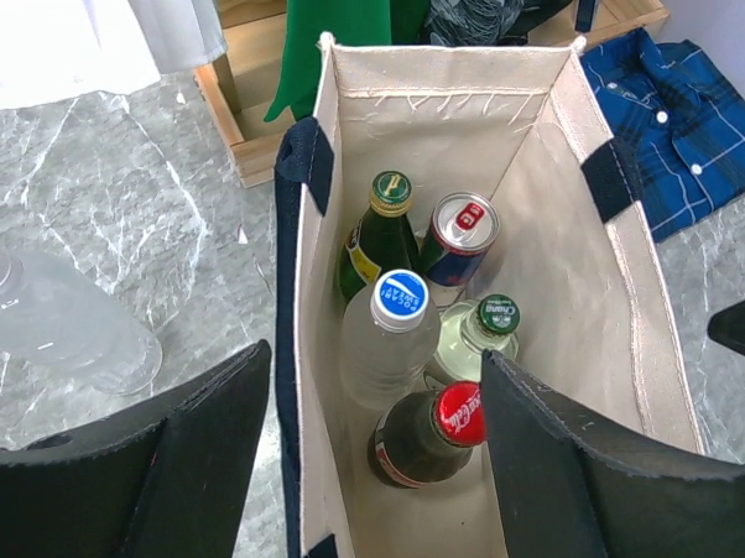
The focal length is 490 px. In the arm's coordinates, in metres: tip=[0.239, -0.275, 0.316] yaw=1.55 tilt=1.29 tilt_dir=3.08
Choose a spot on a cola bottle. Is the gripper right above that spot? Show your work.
Cola bottle: pixel (422, 442)
Where the gripper would land: (344, 448)
Gap right in the picture ~ 0.034 m
Gap up in the picture ~ -0.011 m
Picture right, in the arm's axes = (cos(yaw), sin(yaw)) = (cos(1.55), sin(1.55)) = (0.021, 1.000)
Picture up, in the arm's axes = (-sin(yaw), cos(yaw)) = (-1.000, 0.021)
Move = gap right * picture right + gap up * picture up = 0.034 * (0.021, 1.000) + (-0.011) * (-1.000, 0.021) = (0.012, 0.034) m
Goal = tip + move = (0.239, -0.275) + (0.012, 0.034) = (0.251, -0.241) m
Length of the move = sqrt(0.012**2 + 0.034**2) = 0.036 m
Lined up (within 0.02 m)? 0.036 >= 0.02, so no
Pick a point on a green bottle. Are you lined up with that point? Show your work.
Green bottle: pixel (380, 244)
Where the gripper would land: (344, 448)
Gap right in the picture ~ 0.015 m
Gap up in the picture ~ 0.133 m
Picture right, in the arm's axes = (cos(yaw), sin(yaw)) = (cos(1.55), sin(1.55)) = (0.021, 1.000)
Picture up, in the arm's axes = (-sin(yaw), cos(yaw)) = (-1.000, 0.021)
Move = gap right * picture right + gap up * picture up = 0.015 * (0.021, 1.000) + 0.133 * (-1.000, 0.021) = (-0.133, 0.018) m
Goal = tip + move = (0.239, -0.275) + (-0.133, 0.018) = (0.106, -0.257) m
Length of the move = sqrt((-0.133)**2 + 0.018**2) = 0.134 m
Lined up (within 0.02 m)? 0.134 >= 0.02, so no
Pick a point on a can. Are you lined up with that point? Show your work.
Can: pixel (465, 225)
Where the gripper would land: (344, 448)
Gap right in the picture ~ 0.081 m
Gap up in the picture ~ 0.157 m
Picture right, in the arm's axes = (cos(yaw), sin(yaw)) = (cos(1.55), sin(1.55)) = (0.021, 1.000)
Picture up, in the arm's axes = (-sin(yaw), cos(yaw)) = (-1.000, 0.021)
Move = gap right * picture right + gap up * picture up = 0.081 * (0.021, 1.000) + 0.157 * (-1.000, 0.021) = (-0.155, 0.084) m
Goal = tip + move = (0.239, -0.275) + (-0.155, 0.084) = (0.084, -0.191) m
Length of the move = sqrt((-0.155)**2 + 0.084**2) = 0.176 m
Lined up (within 0.02 m)? 0.176 >= 0.02, so no
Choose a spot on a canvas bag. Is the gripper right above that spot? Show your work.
Canvas bag: pixel (504, 124)
Where the gripper would land: (344, 448)
Gap right in the picture ~ 0.086 m
Gap up in the picture ~ 0.184 m
Picture right, in the arm's axes = (cos(yaw), sin(yaw)) = (cos(1.55), sin(1.55)) = (0.021, 1.000)
Picture up, in the arm's axes = (-sin(yaw), cos(yaw)) = (-1.000, 0.021)
Move = gap right * picture right + gap up * picture up = 0.086 * (0.021, 1.000) + 0.184 * (-1.000, 0.021) = (-0.182, 0.090) m
Goal = tip + move = (0.239, -0.275) + (-0.182, 0.090) = (0.057, -0.185) m
Length of the move = sqrt((-0.182)**2 + 0.090**2) = 0.203 m
Lined up (within 0.02 m)? 0.203 >= 0.02, so no
